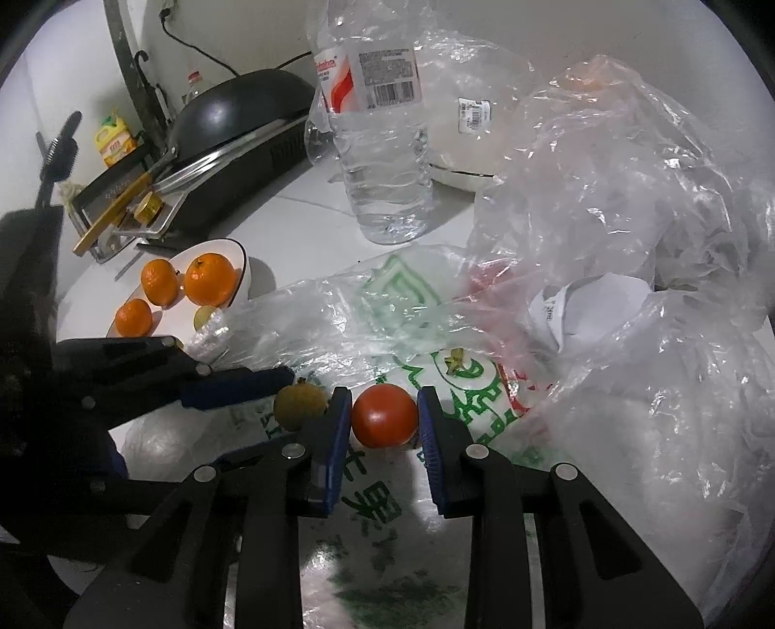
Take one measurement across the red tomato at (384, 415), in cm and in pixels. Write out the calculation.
Physical size ≈ 2.6 cm
Endpoints: (384, 383), (384, 447)
Size in pixels = 447 − 383 = 64 px
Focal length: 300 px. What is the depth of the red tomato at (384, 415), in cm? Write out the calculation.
Distance from the camera = focal length × physical size / size in pixels = 300 × 2.6 / 64 = 12.2 cm
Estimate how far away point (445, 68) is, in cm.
18.8
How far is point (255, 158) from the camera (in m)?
0.332
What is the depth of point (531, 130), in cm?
10.1
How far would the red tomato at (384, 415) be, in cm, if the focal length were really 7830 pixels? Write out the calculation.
Distance from the camera = focal length × physical size / size in pixels = 7830 × 2.6 / 64 = 318.1 cm
